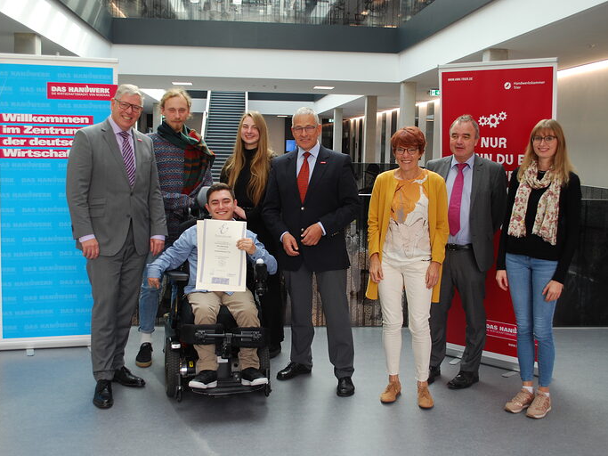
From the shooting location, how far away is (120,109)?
3.70 meters

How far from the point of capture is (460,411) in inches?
149

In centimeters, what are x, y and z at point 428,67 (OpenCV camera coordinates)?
(296, -382, 1456)

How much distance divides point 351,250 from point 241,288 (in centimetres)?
357

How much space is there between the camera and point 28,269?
4.63 meters

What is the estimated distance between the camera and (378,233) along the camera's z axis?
3.71 m

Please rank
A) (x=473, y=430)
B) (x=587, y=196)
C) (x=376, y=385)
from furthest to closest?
1. (x=587, y=196)
2. (x=376, y=385)
3. (x=473, y=430)

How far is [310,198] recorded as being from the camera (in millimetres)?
3863

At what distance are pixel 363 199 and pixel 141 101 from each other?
3971 millimetres

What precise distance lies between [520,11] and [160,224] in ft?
26.9

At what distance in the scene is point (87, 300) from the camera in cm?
477

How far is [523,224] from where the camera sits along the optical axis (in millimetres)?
3634

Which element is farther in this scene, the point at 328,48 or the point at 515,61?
the point at 328,48

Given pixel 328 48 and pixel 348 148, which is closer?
pixel 328 48

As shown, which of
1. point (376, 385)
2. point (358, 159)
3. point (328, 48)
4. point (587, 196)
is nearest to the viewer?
point (376, 385)

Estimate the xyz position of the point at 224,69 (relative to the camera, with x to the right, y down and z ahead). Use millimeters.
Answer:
(-2159, -4303, 16557)

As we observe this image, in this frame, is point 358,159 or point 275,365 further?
point 358,159

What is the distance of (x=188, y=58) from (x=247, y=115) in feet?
42.6

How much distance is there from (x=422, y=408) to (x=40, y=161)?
324 cm

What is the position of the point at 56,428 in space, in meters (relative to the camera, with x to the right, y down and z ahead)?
(-1.37, 1.11, 3.35)

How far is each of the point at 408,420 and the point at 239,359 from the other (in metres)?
1.07

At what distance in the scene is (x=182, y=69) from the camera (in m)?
16.5

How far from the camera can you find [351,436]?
132 inches
